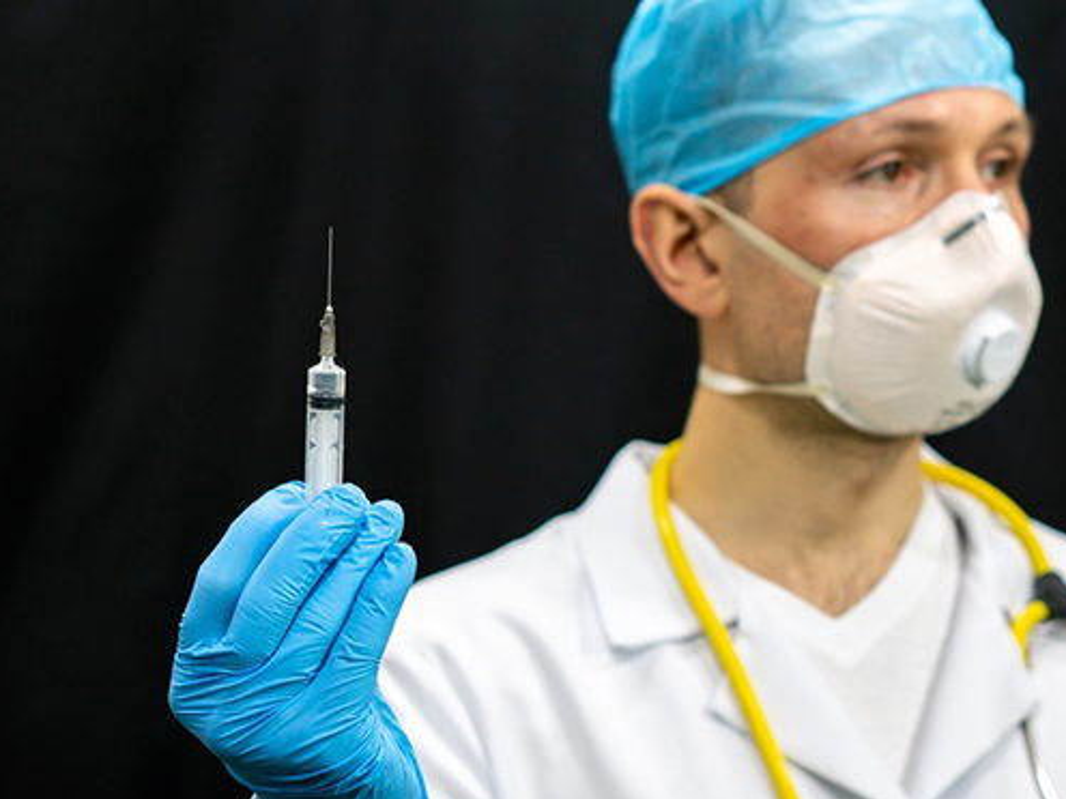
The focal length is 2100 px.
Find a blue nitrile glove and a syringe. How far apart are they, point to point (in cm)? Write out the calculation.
Blue nitrile glove: pixel (310, 686), depth ~ 88.6 cm
Syringe: pixel (325, 400), depth ~ 90.6 cm
Difference across the image ~ 12.2 cm
Depth difference = 90.6 - 88.6 = 2.0 cm
Straight-line distance = sqrt(difference across the image**2 + depth difference**2) = sqrt(12.2**2 + 2.0**2) = 12.4 cm
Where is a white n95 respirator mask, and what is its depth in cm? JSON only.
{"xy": [910, 321], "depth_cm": 108.9}
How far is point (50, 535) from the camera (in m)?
1.25
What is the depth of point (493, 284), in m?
1.34
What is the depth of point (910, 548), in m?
1.18
